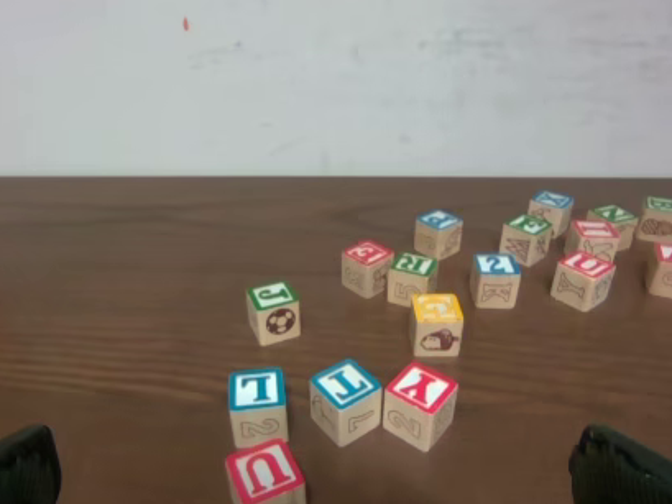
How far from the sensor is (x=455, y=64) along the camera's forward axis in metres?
0.559

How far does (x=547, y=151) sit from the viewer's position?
600 mm

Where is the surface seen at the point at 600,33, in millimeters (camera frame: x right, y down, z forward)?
(258, -214, 540)

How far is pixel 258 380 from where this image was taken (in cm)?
29.6

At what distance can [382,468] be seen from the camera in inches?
11.09

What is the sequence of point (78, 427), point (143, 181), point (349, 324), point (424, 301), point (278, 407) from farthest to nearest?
1. point (143, 181)
2. point (349, 324)
3. point (424, 301)
4. point (78, 427)
5. point (278, 407)

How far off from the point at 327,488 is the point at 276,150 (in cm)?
42.2

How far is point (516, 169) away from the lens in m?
0.612

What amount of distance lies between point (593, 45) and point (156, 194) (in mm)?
477

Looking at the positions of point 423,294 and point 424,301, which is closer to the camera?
point 424,301

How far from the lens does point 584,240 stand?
43.4 centimetres

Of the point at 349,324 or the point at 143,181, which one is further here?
the point at 143,181

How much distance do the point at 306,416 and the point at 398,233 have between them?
9.13 inches

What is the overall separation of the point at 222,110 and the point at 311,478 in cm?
43.6

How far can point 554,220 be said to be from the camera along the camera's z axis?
483mm

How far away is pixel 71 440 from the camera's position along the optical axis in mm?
295

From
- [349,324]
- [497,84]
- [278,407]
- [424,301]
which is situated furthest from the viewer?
[497,84]

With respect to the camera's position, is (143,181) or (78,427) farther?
(143,181)

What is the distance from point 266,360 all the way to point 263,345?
1.5cm

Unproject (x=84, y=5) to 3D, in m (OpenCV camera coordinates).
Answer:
(-0.262, -0.256, 0.546)

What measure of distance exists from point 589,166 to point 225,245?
409 millimetres

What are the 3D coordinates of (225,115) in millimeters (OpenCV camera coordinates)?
(-124, -152, 595)

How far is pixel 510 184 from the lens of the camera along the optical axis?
593mm
